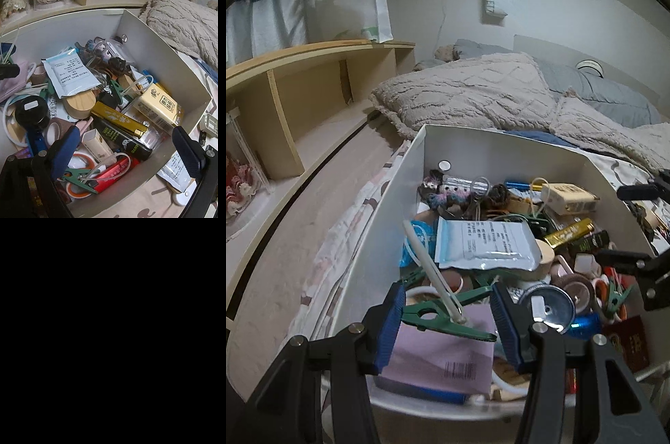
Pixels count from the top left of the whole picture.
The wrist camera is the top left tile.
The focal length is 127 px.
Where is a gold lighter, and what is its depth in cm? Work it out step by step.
Pixel: (119, 118)
Edges: (94, 107), (144, 133)
Apparent span = √((144 − 94)² + (133 − 107)²) = 56 px
Physical span ≈ 7.7 cm
Distance from the camera = focal length × physical span ÷ apparent span = 127 × 7.7 ÷ 56 = 17.5 cm
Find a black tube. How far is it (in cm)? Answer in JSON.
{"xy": [125, 140], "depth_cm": 15.0}
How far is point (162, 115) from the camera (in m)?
0.17
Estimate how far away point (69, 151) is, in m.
0.08
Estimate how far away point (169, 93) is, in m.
0.25
